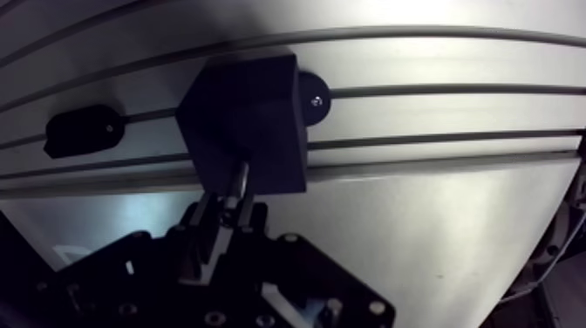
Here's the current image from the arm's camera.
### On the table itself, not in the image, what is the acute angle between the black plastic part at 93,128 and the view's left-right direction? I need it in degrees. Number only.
6

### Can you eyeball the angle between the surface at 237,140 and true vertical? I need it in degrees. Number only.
86

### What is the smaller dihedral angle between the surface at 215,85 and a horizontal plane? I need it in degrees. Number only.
82

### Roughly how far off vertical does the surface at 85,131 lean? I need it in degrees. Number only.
68

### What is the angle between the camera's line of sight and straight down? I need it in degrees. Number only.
37

